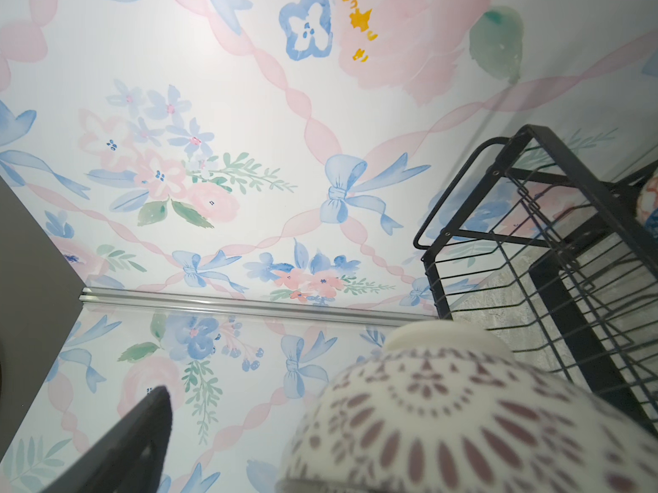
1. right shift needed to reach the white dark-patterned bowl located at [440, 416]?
yes
